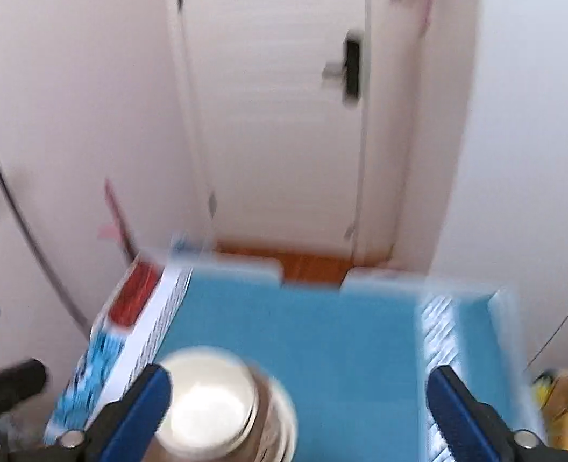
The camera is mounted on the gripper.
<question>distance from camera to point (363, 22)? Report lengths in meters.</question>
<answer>1.019m</answer>
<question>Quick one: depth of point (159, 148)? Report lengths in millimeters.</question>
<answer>1252mm</answer>
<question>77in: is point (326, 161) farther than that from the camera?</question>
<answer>No</answer>
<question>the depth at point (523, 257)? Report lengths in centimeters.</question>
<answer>60.1cm</answer>
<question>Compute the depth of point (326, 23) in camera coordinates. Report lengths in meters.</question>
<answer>1.055m</answer>
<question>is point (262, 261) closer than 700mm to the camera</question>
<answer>No</answer>
